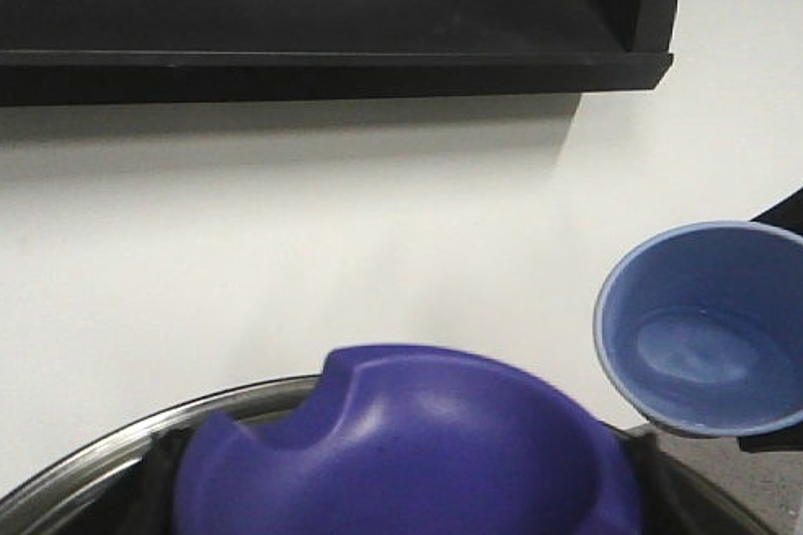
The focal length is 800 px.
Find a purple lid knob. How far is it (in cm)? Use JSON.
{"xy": [428, 524], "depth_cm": 10.5}
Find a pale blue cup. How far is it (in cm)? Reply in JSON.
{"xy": [732, 331], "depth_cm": 31.9}
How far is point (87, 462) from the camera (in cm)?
17.9
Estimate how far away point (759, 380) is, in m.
0.30
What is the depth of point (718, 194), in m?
0.67
